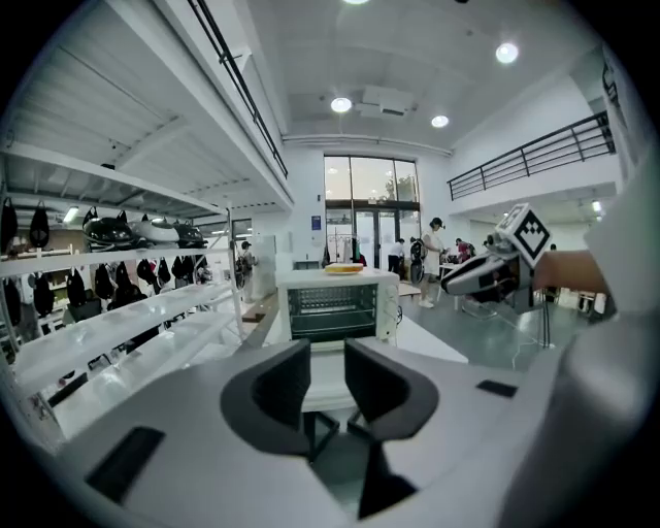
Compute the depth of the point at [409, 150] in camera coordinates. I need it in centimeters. 470.7
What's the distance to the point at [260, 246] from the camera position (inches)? 171.0
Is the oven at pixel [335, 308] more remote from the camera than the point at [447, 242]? No
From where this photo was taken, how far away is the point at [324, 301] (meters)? 0.763
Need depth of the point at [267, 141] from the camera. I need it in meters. 2.733
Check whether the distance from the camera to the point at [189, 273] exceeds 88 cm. Yes
